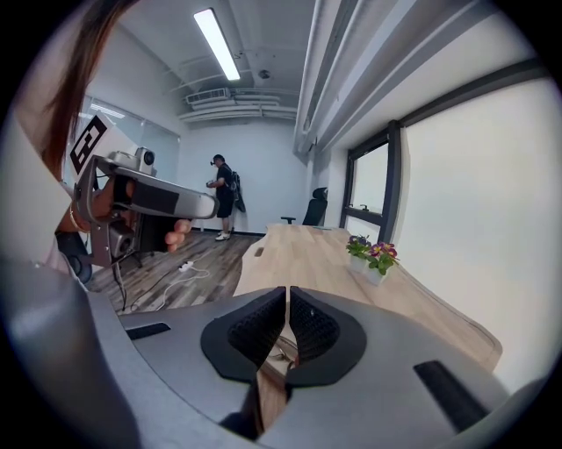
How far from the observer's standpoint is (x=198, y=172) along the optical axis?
2.695 meters

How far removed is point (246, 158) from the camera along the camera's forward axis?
2670mm

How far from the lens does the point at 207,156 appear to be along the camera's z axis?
2.635 metres

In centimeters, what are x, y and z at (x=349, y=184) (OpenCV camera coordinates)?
(88.7, -54.4, 171.7)

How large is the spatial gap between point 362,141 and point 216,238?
3001 mm

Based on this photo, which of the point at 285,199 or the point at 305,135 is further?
the point at 285,199

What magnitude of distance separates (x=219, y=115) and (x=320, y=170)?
8.007 ft

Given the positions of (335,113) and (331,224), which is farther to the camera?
(331,224)

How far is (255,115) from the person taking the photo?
2.250 metres

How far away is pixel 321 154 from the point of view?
229.5cm

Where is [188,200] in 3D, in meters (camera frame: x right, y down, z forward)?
(-0.089, -0.021, 0.103)

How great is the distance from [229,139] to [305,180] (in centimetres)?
195.6

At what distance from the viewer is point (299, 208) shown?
288.5cm

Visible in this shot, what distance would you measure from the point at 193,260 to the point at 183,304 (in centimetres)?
89.4

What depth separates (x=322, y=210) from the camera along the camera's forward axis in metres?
1.668

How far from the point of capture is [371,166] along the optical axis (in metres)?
1.258

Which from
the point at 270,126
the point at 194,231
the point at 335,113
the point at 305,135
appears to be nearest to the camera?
the point at 335,113
